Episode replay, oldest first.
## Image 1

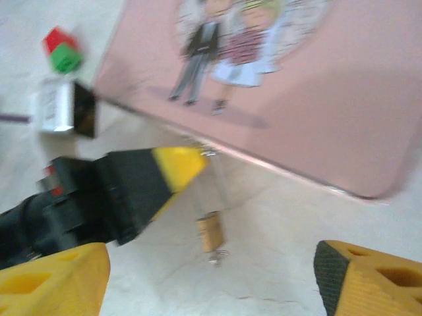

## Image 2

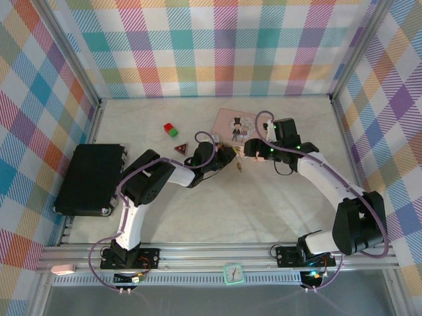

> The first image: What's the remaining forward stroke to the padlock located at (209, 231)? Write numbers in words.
Eight centimetres
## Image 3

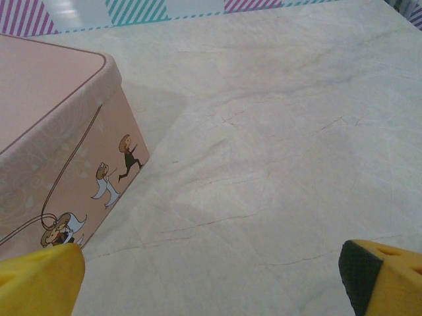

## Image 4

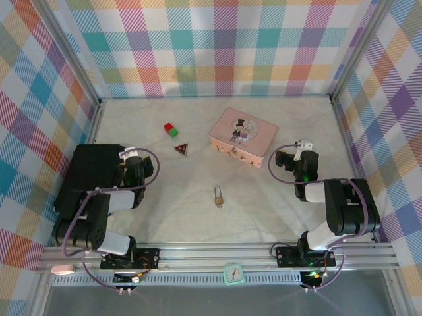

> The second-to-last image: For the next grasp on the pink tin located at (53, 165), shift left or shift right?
Left
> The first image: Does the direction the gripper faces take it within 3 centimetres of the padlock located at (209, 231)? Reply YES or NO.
NO
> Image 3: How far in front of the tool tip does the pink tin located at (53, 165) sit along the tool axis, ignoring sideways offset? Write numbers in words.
Five centimetres
